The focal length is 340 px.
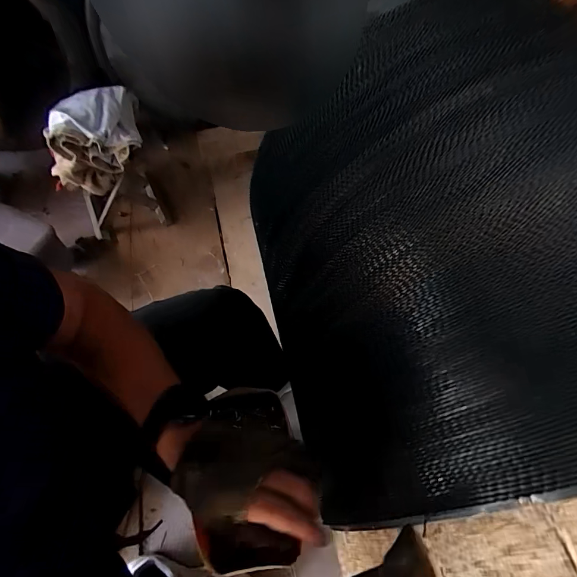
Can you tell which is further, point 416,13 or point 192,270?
point 192,270

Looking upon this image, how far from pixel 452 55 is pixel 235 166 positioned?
1010mm

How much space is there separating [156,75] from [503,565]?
4.126ft

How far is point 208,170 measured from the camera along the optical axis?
51.84 inches

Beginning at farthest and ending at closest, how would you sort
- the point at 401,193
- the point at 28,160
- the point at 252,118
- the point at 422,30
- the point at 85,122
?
1. the point at 28,160
2. the point at 252,118
3. the point at 85,122
4. the point at 422,30
5. the point at 401,193

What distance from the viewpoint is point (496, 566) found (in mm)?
241

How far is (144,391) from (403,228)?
0.321 m

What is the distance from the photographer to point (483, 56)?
386mm

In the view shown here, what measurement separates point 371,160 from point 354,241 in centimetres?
9.9

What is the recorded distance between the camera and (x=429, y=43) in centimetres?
42.3

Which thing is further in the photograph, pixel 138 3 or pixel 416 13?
pixel 138 3

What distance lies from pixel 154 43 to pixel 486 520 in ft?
3.728

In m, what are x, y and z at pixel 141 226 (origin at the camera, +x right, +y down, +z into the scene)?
(-0.508, -0.215, 1.186)

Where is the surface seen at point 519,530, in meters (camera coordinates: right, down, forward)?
(0.159, 0.167, 0.237)

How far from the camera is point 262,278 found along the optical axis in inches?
43.64

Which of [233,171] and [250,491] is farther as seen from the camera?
[233,171]

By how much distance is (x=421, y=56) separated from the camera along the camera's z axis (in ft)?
1.365

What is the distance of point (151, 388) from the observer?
14.59 inches

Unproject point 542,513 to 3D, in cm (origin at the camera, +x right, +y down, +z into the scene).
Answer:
(17.1, 15.1, 23.1)

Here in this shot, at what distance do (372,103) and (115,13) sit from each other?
2.684ft

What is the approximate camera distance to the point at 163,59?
0.937m

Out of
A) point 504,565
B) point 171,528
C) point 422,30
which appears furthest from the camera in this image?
point 171,528

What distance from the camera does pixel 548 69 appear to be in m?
0.346
